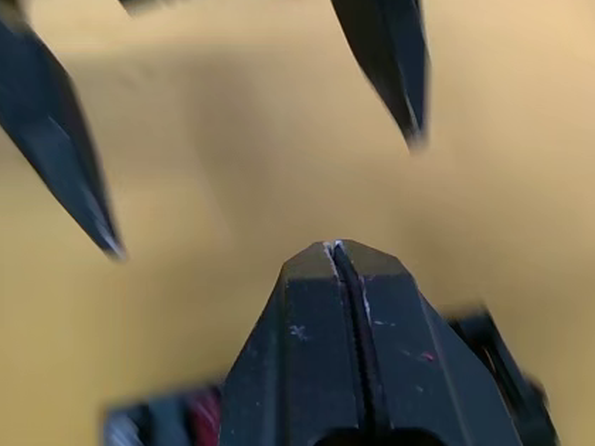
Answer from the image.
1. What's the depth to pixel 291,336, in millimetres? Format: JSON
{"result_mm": 67}
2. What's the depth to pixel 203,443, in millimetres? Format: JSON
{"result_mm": 114}
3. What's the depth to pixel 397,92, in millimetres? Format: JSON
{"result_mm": 134}
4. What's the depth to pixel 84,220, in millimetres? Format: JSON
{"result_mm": 120}
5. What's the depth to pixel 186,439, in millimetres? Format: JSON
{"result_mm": 114}
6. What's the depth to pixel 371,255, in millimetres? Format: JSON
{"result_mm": 87}
